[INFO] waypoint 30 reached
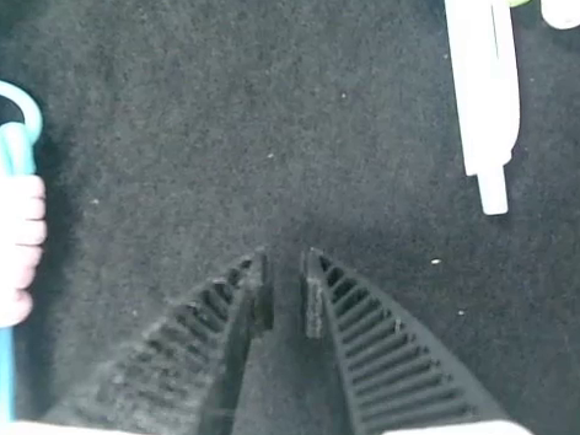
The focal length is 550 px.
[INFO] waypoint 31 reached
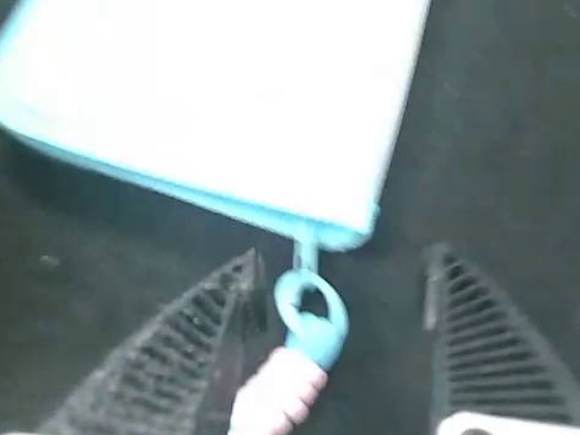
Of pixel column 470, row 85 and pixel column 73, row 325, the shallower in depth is pixel column 73, row 325.
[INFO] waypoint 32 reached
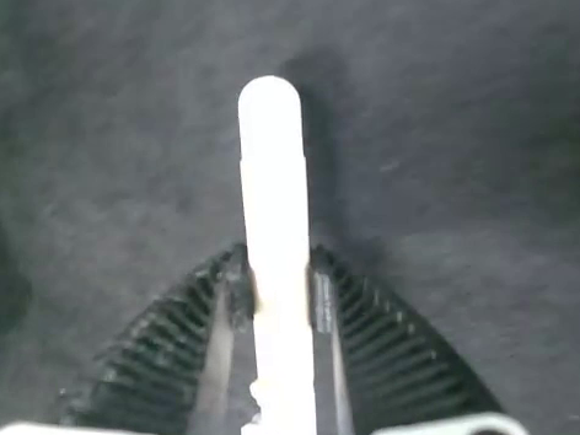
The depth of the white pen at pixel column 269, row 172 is eleven centimetres.
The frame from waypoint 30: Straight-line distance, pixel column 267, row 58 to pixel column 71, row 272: seven centimetres.
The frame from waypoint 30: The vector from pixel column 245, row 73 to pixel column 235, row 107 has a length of one centimetre.
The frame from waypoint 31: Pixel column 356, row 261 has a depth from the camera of eighteen centimetres.
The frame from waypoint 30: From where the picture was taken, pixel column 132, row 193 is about fourteen centimetres away.
